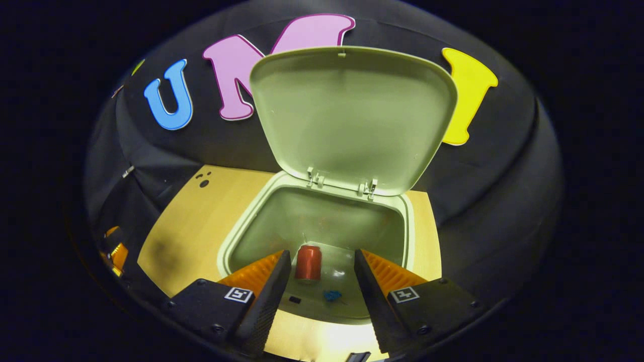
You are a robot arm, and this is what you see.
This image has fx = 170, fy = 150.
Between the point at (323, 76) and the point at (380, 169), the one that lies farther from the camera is the point at (380, 169).
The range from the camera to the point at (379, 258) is 12.5 centimeters.
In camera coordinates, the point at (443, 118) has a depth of 9.7 centimeters.
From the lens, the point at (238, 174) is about 66.6 centimeters away.
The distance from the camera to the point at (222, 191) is 58.7 centimeters.
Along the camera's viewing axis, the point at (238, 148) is 51.4 centimeters out.
